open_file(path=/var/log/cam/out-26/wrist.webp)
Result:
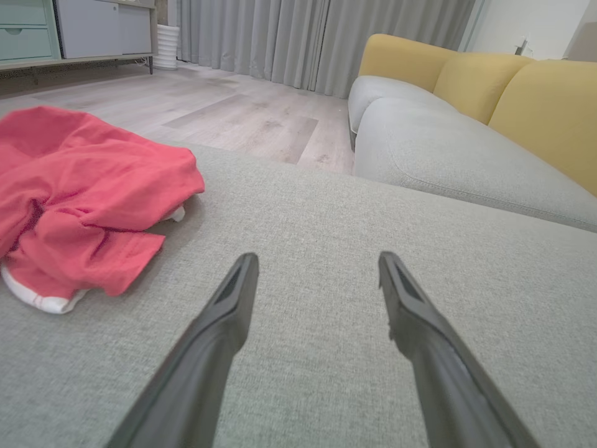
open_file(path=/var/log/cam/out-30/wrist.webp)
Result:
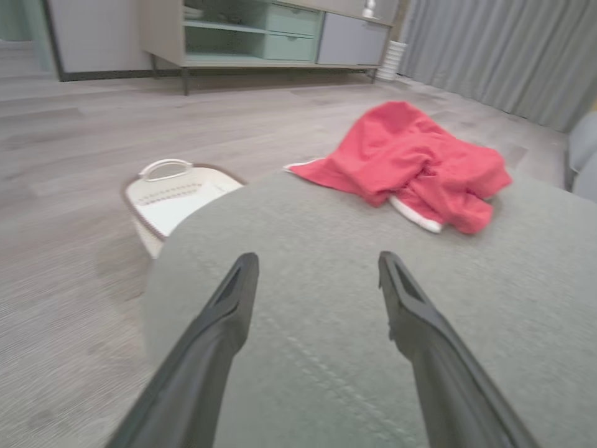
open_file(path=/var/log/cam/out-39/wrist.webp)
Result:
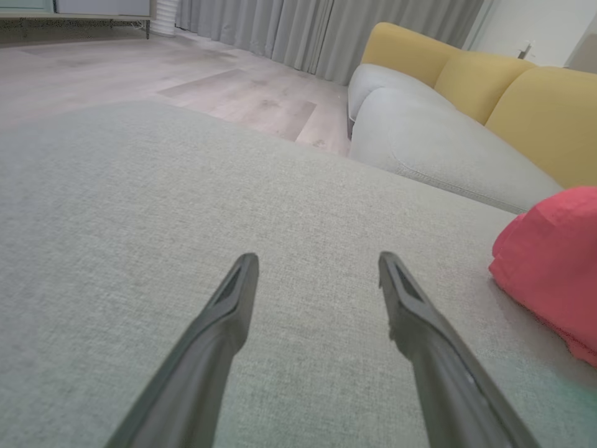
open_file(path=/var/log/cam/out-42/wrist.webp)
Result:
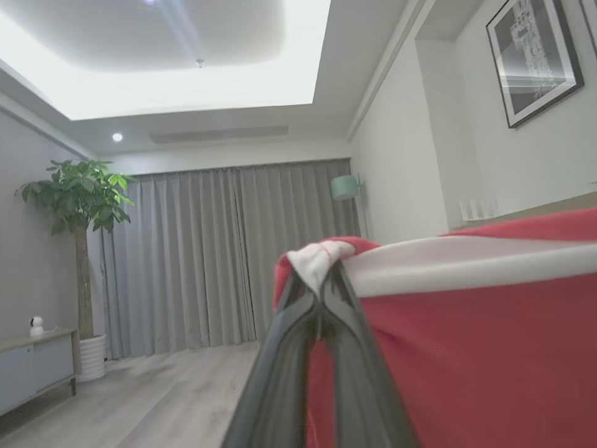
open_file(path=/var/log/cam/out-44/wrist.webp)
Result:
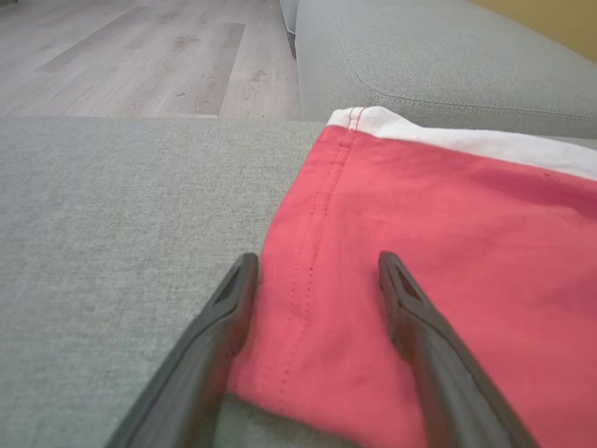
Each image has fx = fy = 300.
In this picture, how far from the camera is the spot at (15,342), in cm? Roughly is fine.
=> roughly 8cm
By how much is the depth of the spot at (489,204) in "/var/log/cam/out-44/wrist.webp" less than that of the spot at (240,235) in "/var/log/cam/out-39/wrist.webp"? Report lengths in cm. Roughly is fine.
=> 7cm
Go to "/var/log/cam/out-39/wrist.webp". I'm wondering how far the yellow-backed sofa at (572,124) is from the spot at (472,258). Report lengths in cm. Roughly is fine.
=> roughly 106cm
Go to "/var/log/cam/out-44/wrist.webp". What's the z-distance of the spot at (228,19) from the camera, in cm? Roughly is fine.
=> roughly 194cm
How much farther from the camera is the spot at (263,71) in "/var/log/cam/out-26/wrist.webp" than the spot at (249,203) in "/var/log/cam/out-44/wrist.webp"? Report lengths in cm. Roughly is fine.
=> 330cm
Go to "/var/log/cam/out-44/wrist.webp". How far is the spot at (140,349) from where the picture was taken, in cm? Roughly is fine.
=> roughly 8cm
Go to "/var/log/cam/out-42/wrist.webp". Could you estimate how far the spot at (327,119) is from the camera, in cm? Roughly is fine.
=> roughly 340cm
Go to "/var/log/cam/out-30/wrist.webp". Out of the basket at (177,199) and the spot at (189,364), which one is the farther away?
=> the basket at (177,199)
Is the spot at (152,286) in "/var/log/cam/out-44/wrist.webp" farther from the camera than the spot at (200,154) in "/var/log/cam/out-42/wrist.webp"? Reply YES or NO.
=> NO
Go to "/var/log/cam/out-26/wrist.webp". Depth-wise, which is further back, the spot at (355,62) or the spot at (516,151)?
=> the spot at (355,62)
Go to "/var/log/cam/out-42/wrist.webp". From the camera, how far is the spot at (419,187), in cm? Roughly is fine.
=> roughly 213cm
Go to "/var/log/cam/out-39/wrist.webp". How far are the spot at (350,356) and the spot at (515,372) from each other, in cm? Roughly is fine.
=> roughly 11cm
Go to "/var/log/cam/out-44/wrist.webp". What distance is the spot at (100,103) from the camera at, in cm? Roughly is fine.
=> roughly 100cm
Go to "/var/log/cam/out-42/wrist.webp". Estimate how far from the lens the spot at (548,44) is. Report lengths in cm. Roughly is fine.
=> roughly 125cm
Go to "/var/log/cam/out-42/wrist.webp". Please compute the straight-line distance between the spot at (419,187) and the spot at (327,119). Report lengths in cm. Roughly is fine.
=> roughly 165cm
